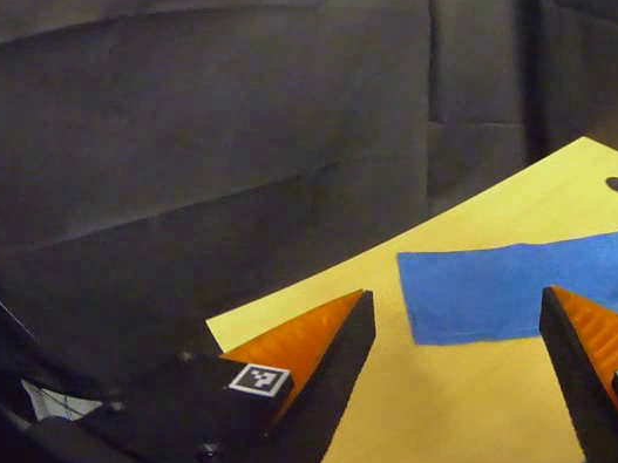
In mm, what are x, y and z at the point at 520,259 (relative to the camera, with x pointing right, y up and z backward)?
(224, -42, -360)

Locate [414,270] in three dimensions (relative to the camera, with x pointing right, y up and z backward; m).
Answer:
(0.107, -0.047, -0.378)

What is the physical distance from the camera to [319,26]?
1.965 ft

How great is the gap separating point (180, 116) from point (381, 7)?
448mm

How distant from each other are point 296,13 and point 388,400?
665 mm

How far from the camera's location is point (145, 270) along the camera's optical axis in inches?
29.09

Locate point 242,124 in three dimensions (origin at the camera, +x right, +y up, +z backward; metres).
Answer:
(-0.133, 0.211, -0.667)

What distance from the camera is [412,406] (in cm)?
26.2

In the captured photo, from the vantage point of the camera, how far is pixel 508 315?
0.312 m

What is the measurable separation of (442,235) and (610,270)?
0.205 meters

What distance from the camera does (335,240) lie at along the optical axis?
0.876 metres

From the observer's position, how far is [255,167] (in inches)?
28.35

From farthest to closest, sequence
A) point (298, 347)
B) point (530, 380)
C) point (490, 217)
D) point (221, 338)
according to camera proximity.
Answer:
point (490, 217) > point (221, 338) > point (530, 380) > point (298, 347)

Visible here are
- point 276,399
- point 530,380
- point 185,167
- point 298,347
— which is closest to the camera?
point 276,399

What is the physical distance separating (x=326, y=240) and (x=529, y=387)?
0.646 m

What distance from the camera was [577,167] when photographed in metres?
0.488

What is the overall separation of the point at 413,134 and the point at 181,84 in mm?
508

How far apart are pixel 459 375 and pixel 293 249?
1.973ft

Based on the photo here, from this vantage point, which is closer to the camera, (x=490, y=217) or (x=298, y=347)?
(x=298, y=347)

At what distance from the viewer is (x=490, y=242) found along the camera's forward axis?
38.9 centimetres

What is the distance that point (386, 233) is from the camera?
0.911 meters

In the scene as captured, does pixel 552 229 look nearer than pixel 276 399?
No

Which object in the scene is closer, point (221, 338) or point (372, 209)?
point (221, 338)
